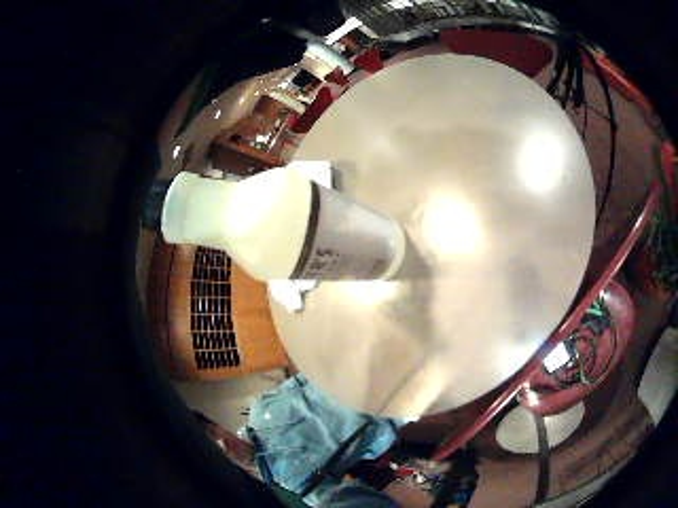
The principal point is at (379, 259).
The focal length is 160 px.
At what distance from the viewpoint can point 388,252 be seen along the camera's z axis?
0.168 m

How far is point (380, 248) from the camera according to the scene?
156mm

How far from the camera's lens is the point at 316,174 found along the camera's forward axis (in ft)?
0.911

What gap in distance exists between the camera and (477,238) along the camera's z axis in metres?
0.145
